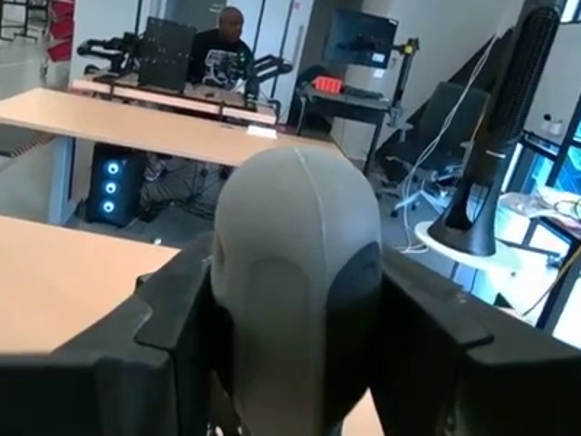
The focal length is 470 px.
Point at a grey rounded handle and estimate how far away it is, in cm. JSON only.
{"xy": [298, 255], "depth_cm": 7.3}
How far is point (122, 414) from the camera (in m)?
0.040
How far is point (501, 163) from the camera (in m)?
1.673
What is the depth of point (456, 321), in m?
0.065
